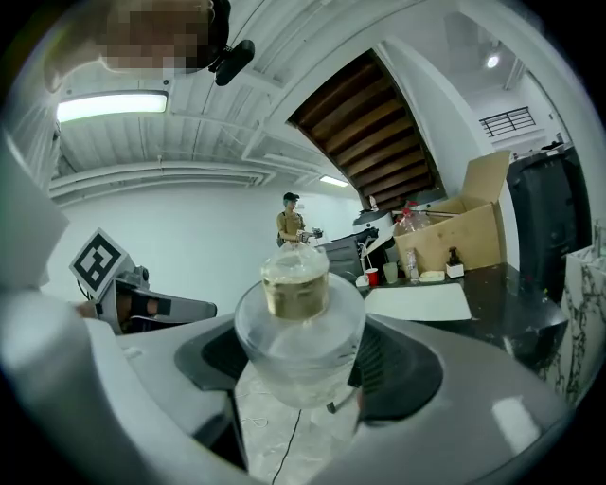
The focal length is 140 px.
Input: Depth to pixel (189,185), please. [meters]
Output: It's roughly 1.846 m from the lens.
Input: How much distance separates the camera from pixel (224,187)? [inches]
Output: Around 87.6 in.
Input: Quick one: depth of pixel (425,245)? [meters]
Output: About 0.601 m.
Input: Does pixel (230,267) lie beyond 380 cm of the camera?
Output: No
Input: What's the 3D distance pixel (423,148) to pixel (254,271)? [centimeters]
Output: Roughly 318.1 cm in a straight line.
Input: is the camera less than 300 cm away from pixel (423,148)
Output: Yes
